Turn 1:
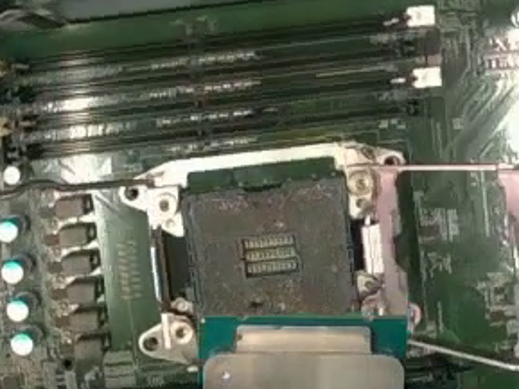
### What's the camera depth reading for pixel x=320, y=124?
about 25.4cm

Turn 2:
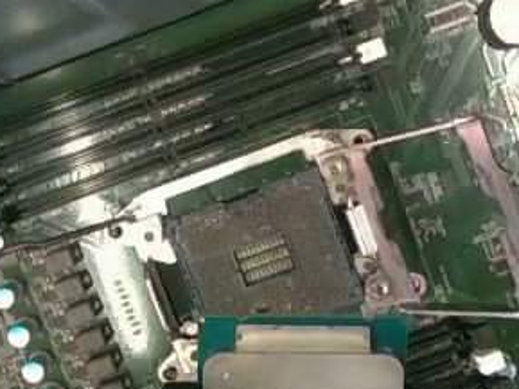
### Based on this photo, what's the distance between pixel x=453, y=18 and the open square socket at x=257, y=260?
about 11.2cm

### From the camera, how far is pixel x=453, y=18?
about 25.1cm

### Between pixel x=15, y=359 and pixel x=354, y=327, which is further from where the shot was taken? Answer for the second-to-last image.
pixel x=15, y=359

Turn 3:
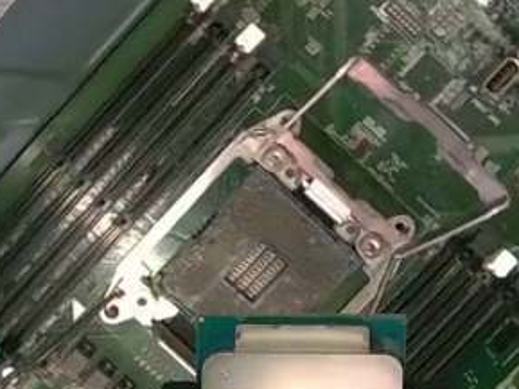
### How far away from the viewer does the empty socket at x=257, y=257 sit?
about 25.9cm

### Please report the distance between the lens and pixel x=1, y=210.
about 26.1cm

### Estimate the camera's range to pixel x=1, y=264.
about 26.1cm

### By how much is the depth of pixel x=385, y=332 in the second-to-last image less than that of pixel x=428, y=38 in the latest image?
9.2cm

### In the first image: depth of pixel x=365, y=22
about 24.8cm

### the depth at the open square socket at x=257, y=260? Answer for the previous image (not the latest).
about 26.0cm

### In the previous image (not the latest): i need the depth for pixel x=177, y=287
about 26.2cm

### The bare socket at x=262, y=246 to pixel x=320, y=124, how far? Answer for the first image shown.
about 4.8cm

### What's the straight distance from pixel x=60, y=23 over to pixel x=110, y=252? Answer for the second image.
about 9.5cm

